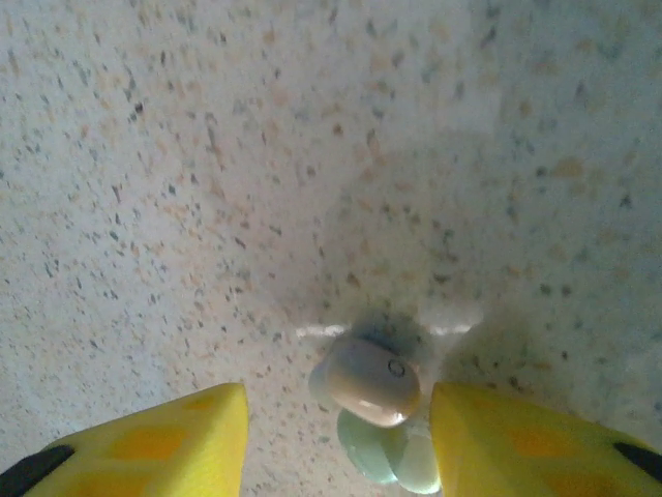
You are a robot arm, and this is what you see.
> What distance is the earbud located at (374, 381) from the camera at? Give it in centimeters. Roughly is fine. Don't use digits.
Nine centimetres
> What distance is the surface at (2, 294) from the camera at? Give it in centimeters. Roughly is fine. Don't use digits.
Seventeen centimetres
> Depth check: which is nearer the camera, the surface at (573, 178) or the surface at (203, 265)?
The surface at (573, 178)
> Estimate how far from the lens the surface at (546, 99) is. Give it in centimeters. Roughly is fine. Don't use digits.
Six centimetres
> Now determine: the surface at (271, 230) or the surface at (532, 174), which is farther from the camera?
The surface at (271, 230)
